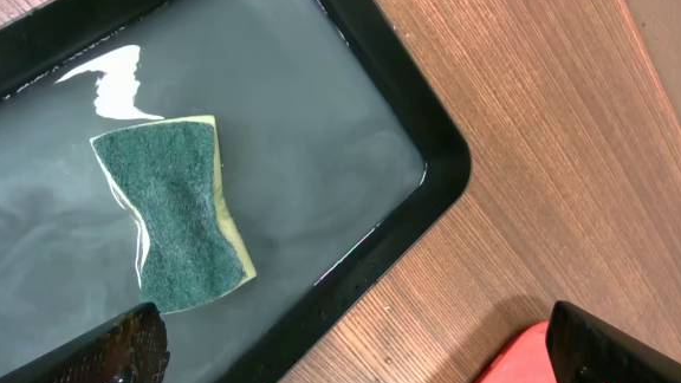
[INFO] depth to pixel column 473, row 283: 0.276 m
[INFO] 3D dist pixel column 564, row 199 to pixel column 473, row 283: 0.110 m
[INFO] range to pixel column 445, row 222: 0.267 m
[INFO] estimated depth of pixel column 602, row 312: 0.325 m
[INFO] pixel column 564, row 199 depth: 0.306 m
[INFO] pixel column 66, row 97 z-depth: 0.188 m
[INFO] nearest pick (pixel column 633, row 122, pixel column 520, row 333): pixel column 520, row 333
